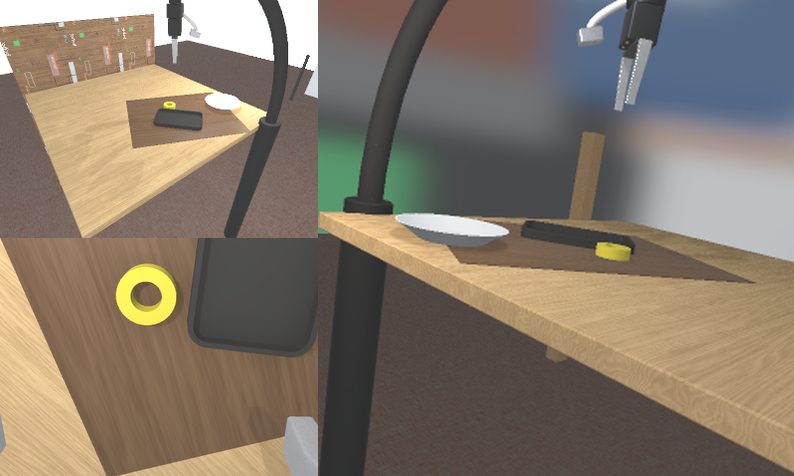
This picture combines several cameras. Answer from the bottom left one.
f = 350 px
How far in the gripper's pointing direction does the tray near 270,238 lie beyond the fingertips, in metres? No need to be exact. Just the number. 0.26
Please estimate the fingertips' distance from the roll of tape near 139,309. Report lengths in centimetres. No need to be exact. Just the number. 25
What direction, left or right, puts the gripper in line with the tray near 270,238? right
